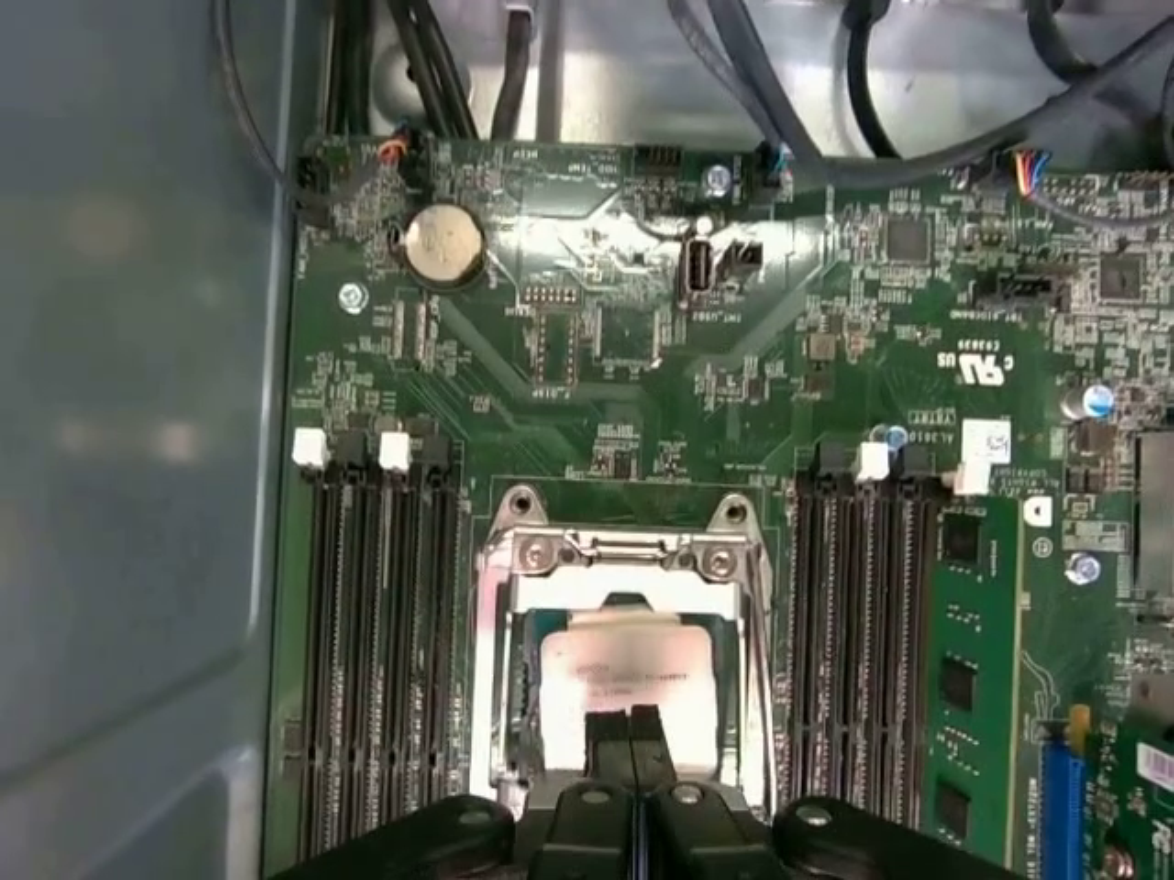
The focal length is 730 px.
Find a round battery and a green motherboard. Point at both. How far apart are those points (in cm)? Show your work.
Round battery: at (441, 242), depth ≈ 18.5 cm
Green motherboard: at (606, 369), depth ≈ 19.1 cm
Difference in the image plane ≈ 5.3 cm
Depth difference = 19.1 - 18.5 = 0.6 cm
Straight-line distance = √(difference in the image plane² + depth difference²) = √(5.3² + 0.6²) = 5.3 cm
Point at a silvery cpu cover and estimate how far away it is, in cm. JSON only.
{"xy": [624, 549], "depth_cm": 18.4}
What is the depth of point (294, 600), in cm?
18.6
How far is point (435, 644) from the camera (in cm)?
18.5
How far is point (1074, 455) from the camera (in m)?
0.191
